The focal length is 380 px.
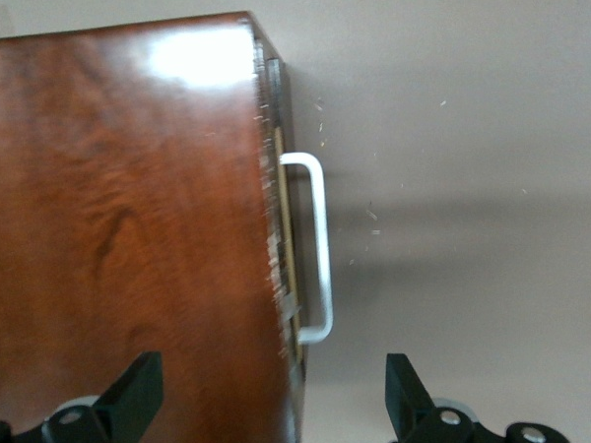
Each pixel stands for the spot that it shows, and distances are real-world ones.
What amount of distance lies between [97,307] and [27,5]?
376 millimetres

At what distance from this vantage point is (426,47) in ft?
1.361

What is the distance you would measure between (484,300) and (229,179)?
389 millimetres

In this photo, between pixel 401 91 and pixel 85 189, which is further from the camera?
pixel 401 91

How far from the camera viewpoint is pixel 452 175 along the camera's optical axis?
1.467 ft

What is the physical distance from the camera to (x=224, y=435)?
30.6 cm

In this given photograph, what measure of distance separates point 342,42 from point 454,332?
0.385 m

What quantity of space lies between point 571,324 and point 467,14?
402 millimetres

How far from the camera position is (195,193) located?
0.841 feet

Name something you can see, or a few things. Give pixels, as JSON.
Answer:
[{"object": "handle", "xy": [319, 245]}]

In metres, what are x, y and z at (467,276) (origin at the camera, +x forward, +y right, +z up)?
(0.477, 0.216, -0.069)

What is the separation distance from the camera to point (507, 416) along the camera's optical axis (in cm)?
52.5

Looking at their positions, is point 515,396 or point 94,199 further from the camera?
point 515,396

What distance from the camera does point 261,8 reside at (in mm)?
416

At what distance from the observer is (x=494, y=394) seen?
51.8cm

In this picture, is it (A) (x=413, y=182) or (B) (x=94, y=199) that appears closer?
(B) (x=94, y=199)

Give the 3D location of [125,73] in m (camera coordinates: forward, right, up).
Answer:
(0.240, -0.107, 0.093)

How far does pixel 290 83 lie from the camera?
43.3 cm
